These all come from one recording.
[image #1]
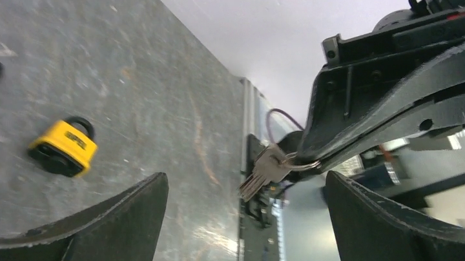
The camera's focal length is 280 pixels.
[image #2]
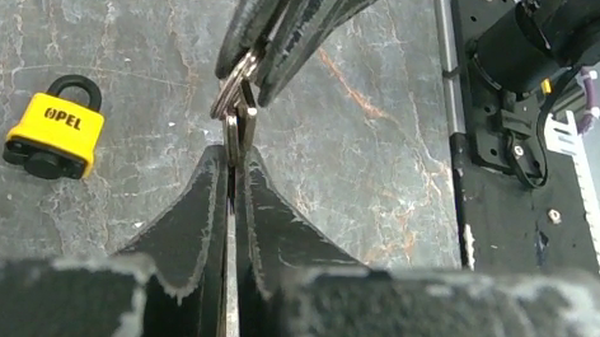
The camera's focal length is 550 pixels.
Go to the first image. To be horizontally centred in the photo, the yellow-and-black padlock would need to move right.
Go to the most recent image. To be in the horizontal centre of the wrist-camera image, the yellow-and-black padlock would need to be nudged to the right.
